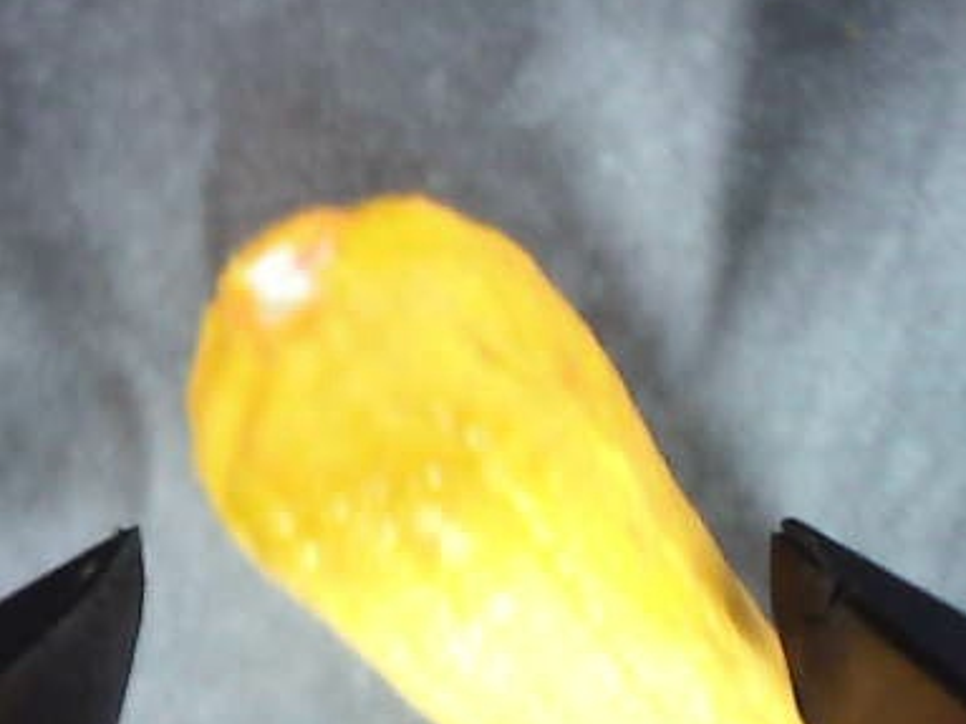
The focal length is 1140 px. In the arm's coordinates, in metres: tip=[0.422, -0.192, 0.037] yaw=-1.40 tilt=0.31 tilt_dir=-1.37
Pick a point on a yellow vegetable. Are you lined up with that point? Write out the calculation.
Yellow vegetable: pixel (493, 662)
Where the gripper would land: (459, 563)
Error right in the image ≈ -0.001 m
Error up in the image ≈ -0.003 m
Image right, in the arm's axes = (cos(yaw), sin(yaw)) = (cos(-1.40), sin(-1.40)) = (0.170, -0.985)
Image up, in the arm's axes = (-sin(yaw), cos(yaw)) = (0.985, 0.170)
Move = error right · image right + error up · image up = -0.001 · (0.170, -0.985) + (-0.003) · (0.985, 0.170) = (-0.003, 0.000) m
Goal = tip + move = (0.422, -0.192) + (-0.003, 0.000) = (0.419, -0.192) m
Length of the move = √((-0.003)² + 0.000²) = 0.003 m
Lined up (within 0.02 m)? 0.003 < 0.02, so yes
